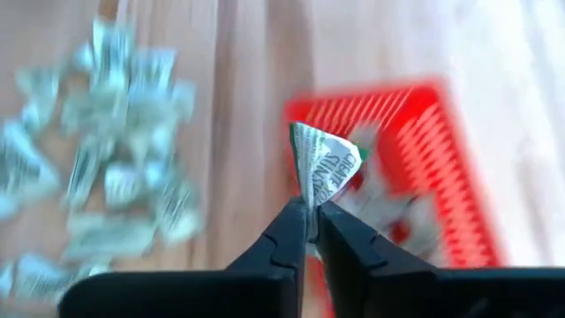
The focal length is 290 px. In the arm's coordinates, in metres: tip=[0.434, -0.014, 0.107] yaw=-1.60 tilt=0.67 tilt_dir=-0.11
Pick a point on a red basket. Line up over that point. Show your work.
Red basket: pixel (433, 168)
Where the gripper would land: (292, 229)
Offset right in the image ≈ 0.099 m
Offset up in the image ≈ 0.040 m
Image right, in the arm's axes = (cos(yaw), sin(yaw)) = (cos(-1.60), sin(-1.60)) = (-0.029, -1.000)
Image up, in the arm's axes = (-sin(yaw), cos(yaw)) = (1.000, -0.029)
Move = offset right * image right + offset up * image up = 0.099 * (-0.029, -1.000) + 0.040 * (1.000, -0.029) = (0.037, -0.100) m
Goal = tip + move = (0.434, -0.014) + (0.037, -0.100) = (0.471, -0.114) m
Distance to move = sqrt(0.037^2 + (-0.100)^2) = 0.107 m
Already lined up (within 0.02 m)? 0.107 >= 0.02, so no
